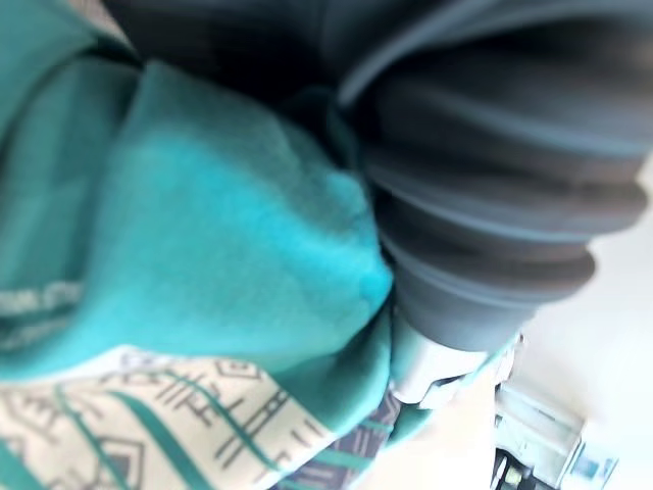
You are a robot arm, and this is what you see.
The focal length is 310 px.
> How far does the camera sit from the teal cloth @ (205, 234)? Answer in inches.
Around 3.0 in
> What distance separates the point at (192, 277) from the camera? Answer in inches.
Around 3.0 in
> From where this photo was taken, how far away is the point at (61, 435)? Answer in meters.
Around 0.086 m
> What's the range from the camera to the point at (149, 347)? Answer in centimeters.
Around 7.7 cm
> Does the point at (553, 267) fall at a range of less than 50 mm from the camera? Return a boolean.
False
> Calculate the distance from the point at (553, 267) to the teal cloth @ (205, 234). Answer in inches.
Around 4.2 in
